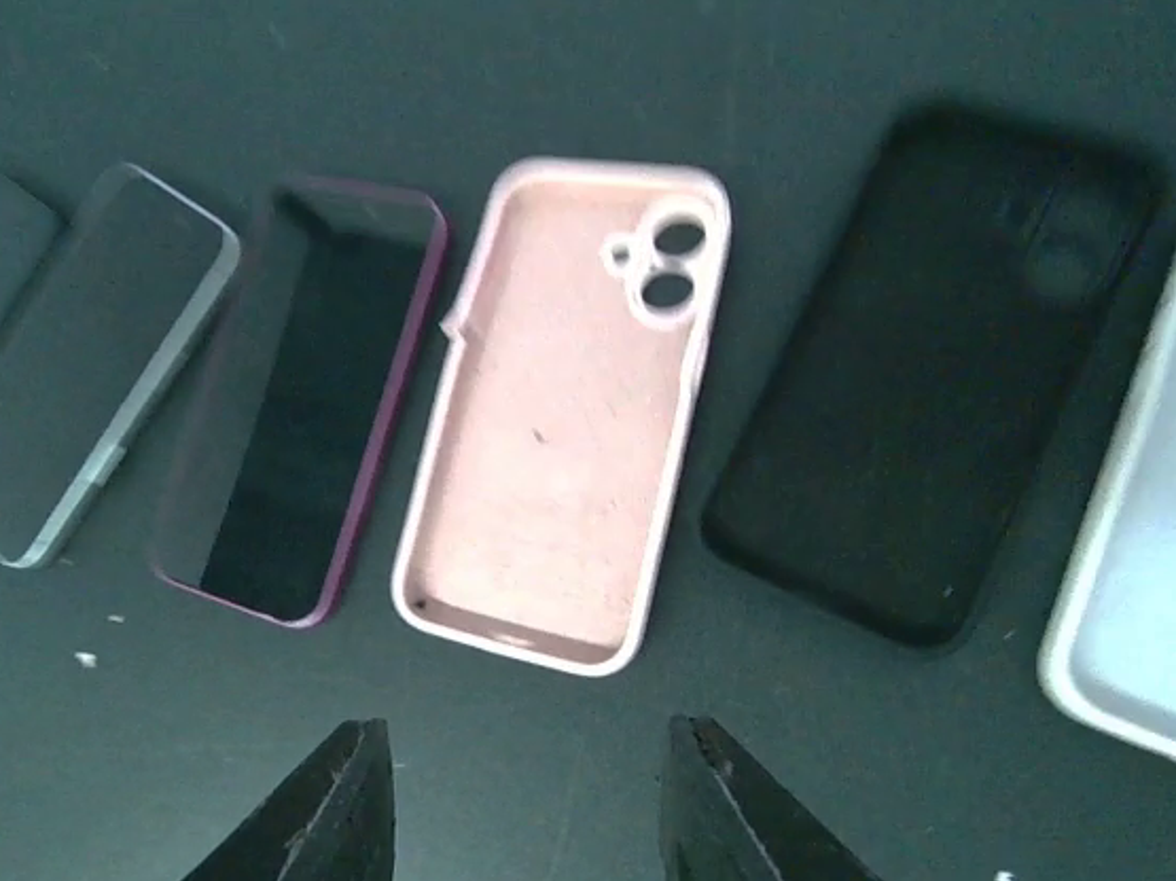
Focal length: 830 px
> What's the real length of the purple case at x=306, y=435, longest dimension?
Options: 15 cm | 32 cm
15 cm
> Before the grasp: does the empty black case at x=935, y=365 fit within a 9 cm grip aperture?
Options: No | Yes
Yes
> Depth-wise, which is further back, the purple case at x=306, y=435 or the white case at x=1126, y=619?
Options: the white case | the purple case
the purple case
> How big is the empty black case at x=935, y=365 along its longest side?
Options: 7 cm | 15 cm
15 cm
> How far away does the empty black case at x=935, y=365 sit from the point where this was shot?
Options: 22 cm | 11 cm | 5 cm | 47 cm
22 cm
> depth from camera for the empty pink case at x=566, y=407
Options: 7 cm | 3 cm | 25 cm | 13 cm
25 cm
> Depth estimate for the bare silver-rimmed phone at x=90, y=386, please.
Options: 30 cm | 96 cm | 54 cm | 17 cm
30 cm
